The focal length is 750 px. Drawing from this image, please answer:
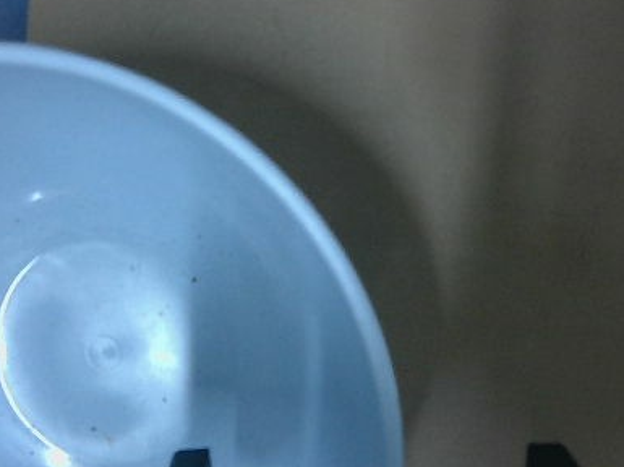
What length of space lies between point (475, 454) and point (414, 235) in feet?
0.181

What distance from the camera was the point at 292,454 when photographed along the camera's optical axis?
0.165 meters

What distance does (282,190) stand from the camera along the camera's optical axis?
15.5 cm

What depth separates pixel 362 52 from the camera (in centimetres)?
17.0

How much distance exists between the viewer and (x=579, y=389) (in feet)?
0.583

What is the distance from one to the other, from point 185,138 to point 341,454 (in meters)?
0.069

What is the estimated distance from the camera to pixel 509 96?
169 millimetres

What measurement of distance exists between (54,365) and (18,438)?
2.0 cm

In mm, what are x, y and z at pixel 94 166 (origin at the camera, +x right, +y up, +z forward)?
(-46, 14, 158)

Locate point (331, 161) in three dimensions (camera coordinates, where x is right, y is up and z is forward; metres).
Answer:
(0.004, 0.017, 0.174)

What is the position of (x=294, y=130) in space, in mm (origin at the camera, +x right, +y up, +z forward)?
(-4, 24, 173)

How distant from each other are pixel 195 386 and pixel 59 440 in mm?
36

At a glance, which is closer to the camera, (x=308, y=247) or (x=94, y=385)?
(x=308, y=247)

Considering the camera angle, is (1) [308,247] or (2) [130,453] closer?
(1) [308,247]

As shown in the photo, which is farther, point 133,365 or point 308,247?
point 133,365

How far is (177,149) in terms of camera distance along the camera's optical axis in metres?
0.151

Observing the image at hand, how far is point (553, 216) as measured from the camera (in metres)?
0.172

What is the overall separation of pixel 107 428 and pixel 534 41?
13.5 cm

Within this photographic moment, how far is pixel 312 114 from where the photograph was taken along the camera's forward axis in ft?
0.566

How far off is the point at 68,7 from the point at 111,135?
0.148 feet

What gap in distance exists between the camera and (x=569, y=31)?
166 mm
